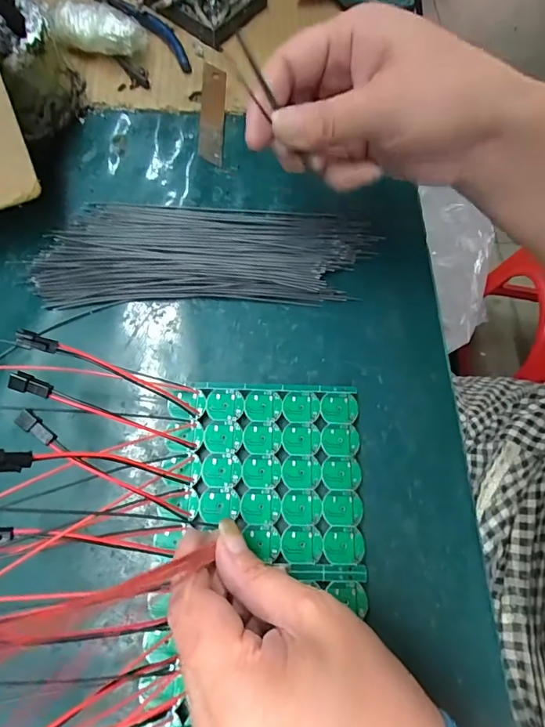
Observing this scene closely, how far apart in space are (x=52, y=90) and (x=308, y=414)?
0.978 ft

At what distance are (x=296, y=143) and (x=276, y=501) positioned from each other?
0.604ft

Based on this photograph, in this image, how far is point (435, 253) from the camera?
0.62 meters

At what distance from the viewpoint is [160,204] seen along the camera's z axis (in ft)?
1.04

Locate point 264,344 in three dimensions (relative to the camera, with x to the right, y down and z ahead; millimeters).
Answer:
(-5, -12, 286)

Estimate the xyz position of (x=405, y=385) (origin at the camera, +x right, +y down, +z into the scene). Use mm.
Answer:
(82, 14, 280)

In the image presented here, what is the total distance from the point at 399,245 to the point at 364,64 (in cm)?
12.2

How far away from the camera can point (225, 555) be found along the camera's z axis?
0.20 meters

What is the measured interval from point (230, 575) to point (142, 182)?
0.877 feet

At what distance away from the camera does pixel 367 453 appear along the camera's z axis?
0.26 metres

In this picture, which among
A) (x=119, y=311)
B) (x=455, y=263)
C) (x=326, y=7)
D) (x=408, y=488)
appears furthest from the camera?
(x=455, y=263)

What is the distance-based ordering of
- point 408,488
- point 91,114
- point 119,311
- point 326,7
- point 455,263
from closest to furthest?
1. point 408,488
2. point 119,311
3. point 91,114
4. point 326,7
5. point 455,263

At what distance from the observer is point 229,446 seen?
10.01 inches

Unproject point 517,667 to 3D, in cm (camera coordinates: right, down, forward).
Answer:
(14.3, 17.8, 26.4)

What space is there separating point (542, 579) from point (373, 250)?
224 millimetres

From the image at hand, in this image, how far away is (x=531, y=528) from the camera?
11.48 inches

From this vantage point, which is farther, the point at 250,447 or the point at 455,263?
the point at 455,263

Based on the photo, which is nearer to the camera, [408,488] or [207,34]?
[408,488]

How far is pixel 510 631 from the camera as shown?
0.882ft

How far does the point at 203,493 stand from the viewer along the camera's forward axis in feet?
0.80

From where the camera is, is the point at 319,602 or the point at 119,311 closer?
the point at 319,602

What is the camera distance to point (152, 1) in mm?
372

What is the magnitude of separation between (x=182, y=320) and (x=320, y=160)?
0.12 m
